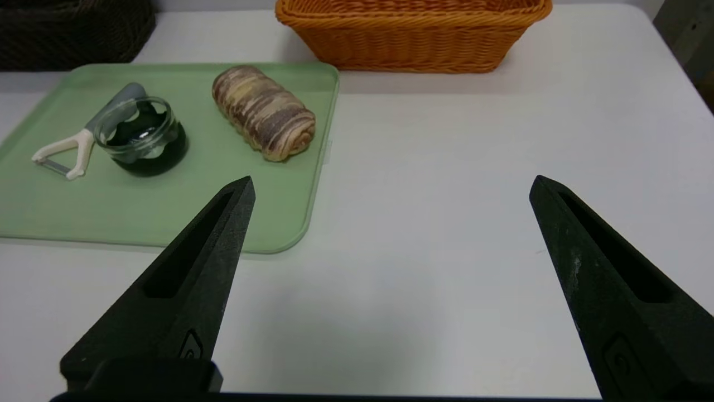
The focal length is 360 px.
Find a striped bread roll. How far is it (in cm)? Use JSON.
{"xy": [269, 115], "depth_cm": 36.3}
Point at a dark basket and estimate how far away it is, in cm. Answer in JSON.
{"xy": [60, 34], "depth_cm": 45.0}
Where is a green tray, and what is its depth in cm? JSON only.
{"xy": [112, 207], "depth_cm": 36.0}
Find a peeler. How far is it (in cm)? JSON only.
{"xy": [80, 141], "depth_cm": 40.7}
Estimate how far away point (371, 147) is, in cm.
38.4
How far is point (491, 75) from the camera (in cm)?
44.0
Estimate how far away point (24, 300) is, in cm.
30.9
